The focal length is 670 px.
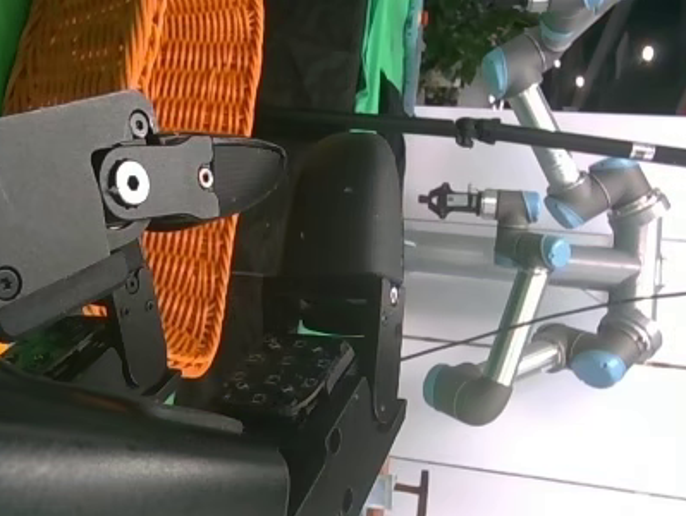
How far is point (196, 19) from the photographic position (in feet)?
1.606

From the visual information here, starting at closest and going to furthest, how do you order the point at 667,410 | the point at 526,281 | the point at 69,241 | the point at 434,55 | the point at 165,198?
the point at 69,241, the point at 165,198, the point at 526,281, the point at 667,410, the point at 434,55

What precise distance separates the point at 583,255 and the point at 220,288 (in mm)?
1475

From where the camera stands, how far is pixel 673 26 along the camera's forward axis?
213.00 inches

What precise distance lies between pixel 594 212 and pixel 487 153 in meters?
0.340

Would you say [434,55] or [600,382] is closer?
[600,382]

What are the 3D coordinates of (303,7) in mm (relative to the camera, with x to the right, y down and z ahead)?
(-61, -377, 1029)

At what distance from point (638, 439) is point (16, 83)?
1930mm

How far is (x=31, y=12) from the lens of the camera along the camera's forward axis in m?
0.357

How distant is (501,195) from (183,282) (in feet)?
4.100

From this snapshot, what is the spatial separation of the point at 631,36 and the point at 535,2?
4.783 m

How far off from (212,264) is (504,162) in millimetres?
1581

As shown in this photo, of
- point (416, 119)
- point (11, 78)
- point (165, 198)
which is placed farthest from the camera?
point (416, 119)

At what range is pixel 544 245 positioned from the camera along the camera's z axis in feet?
4.930

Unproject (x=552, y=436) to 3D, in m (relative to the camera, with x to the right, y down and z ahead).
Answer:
(0.595, 0.508, 1.914)

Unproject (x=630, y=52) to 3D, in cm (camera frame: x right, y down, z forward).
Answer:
(224.5, -160.8, 547.3)

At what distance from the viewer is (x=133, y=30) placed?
1.013 ft

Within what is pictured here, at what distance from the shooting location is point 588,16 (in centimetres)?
133.3

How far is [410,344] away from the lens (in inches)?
78.40

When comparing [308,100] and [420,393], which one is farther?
[420,393]

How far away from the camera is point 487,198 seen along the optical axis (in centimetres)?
160.0

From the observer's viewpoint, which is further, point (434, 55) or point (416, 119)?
point (434, 55)

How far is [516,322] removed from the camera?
149.7cm
